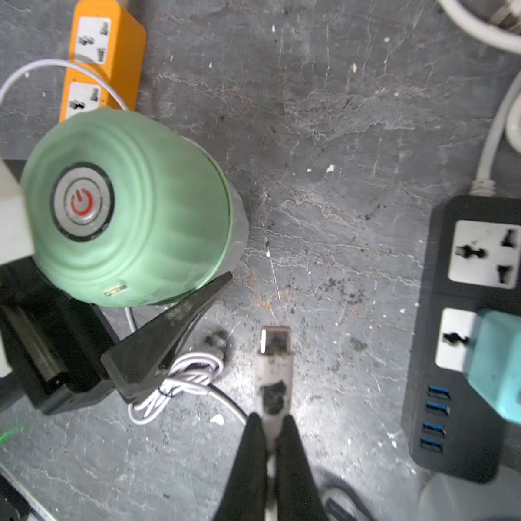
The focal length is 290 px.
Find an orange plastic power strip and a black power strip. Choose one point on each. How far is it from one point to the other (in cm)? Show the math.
Orange plastic power strip: at (107, 42), depth ≈ 23.5 cm
Black power strip: at (484, 230), depth ≈ 16.8 cm
Offset in the image plane ≈ 29.6 cm
Depth offset = 23.5 - 16.8 = 6.7 cm
Straight-line distance = sqrt(offset in the image plane^2 + depth offset^2) = sqrt(29.6^2 + 6.7^2) = 30.3 cm
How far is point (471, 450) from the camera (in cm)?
17.4
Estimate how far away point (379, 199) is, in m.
0.211
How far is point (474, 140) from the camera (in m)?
0.194
